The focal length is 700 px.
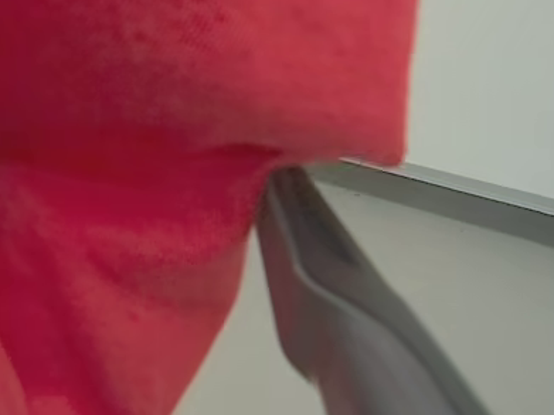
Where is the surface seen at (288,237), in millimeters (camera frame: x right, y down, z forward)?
(1, 4, 93)

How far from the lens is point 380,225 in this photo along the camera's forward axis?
0.869 meters

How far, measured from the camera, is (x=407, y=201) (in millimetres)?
901

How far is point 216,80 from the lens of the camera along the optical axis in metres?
0.083

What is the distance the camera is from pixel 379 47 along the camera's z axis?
93 millimetres

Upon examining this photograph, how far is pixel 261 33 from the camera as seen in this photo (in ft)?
0.272

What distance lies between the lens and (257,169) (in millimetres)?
102

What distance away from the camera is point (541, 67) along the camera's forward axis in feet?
2.296

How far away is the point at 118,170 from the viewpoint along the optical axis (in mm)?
100

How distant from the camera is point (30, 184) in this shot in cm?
9.9
